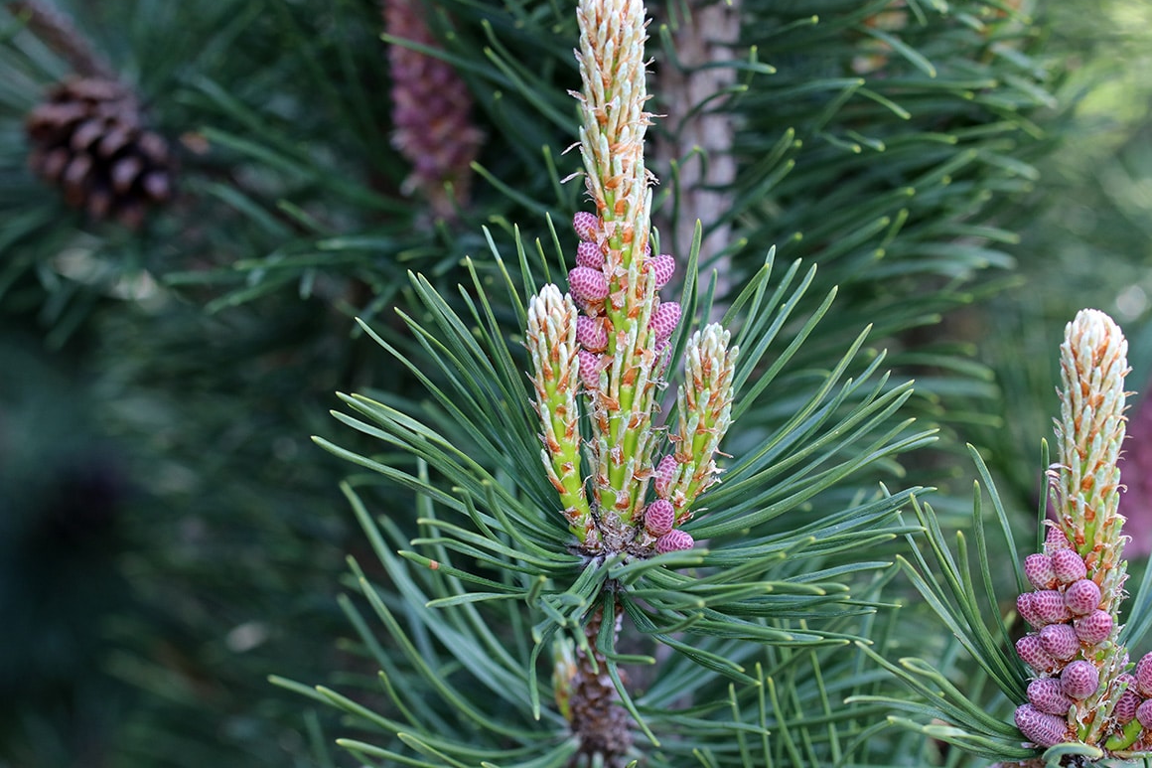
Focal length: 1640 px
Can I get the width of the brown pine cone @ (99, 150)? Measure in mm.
31 millimetres
